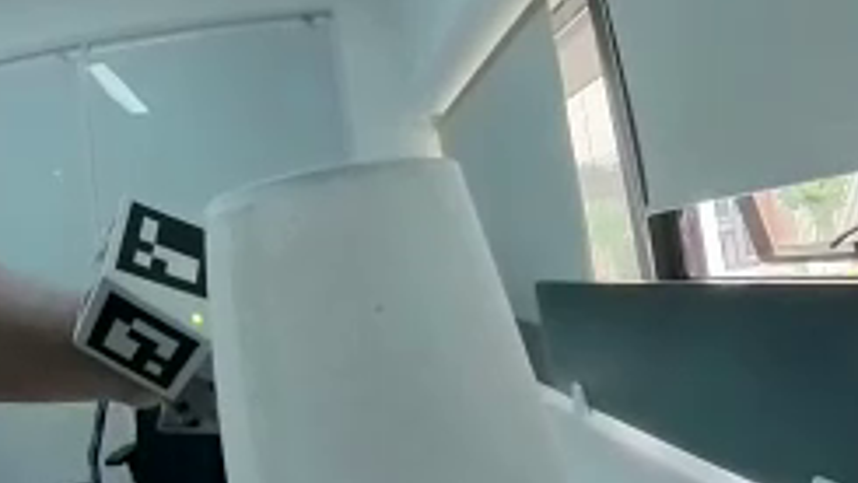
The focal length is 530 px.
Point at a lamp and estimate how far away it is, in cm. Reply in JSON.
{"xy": [372, 341], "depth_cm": 17.1}
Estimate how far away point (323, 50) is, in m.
2.502
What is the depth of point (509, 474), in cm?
17.9
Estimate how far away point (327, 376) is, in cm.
16.6
